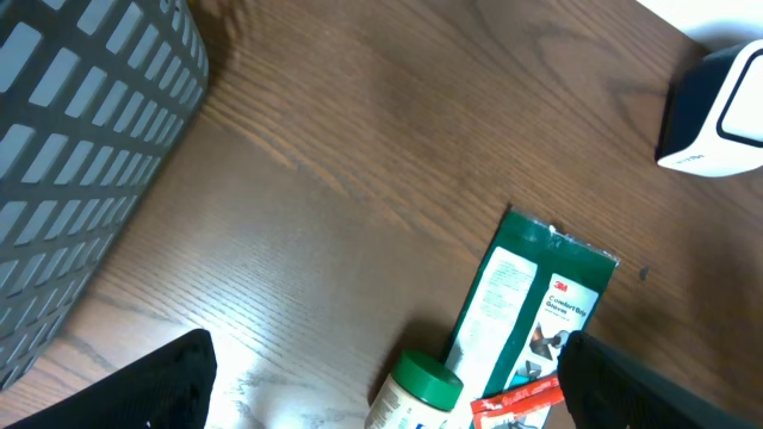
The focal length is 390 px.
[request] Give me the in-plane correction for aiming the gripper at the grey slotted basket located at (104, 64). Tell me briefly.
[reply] Move 5 inches left and 2 inches up.
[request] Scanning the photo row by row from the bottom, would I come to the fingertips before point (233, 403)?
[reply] No.
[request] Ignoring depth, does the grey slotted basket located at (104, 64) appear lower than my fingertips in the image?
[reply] No.
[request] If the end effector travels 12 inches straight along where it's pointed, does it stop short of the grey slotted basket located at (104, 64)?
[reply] no
